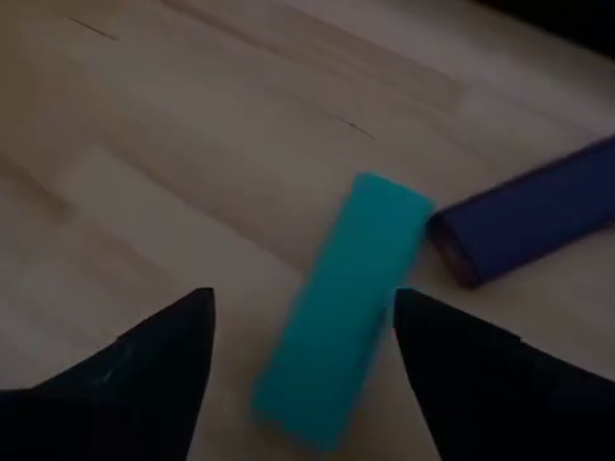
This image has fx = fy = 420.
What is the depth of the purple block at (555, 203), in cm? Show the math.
Real span ≈ 2.4 cm
Edges: (540, 167), (572, 241)
Span in pixels = √((572 − 540)² + (241 − 167)²) = 81 px
Depth = focal length × real span / span in pixels = 420 × 2.4 / 81 = 12.4 cm
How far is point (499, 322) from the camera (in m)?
0.125
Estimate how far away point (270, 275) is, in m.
0.134
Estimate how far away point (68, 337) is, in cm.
13.1
